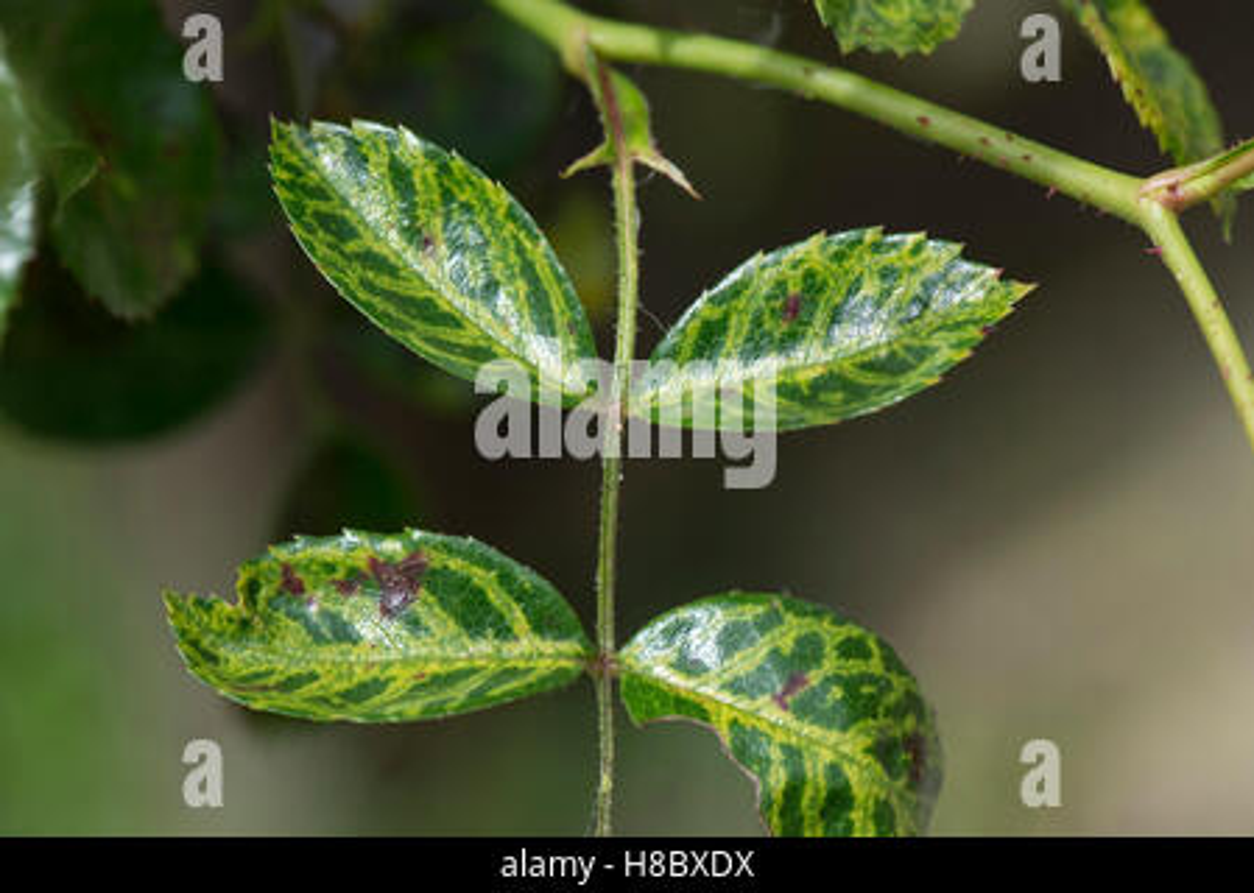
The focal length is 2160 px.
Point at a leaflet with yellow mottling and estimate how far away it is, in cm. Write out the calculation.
Position in the image: (431, 252)
Edge pixels: (275, 129), (587, 383)
Size in pixels = sqrt((587 - 275)^2 + (383 - 129)^2) = 402 px
Physical size ≈ 3.0 cm
Distance from the camera = focal length * physical size / size in pixels = 2160 * 3.0 / 402 = 16.1 cm
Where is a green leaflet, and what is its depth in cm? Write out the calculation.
Position in the image: (384, 632)
Edge pixels: (177, 632), (579, 626)
Size in pixels = sqrt((579 - 177)^2 + (632 - 626)^2) = 402 px
Physical size ≈ 2.9 cm
Distance from the camera = focal length * physical size / size in pixels = 2160 * 2.9 / 402 = 15.6 cm
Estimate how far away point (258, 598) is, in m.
0.154
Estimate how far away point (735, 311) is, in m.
0.162
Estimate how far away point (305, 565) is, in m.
0.155
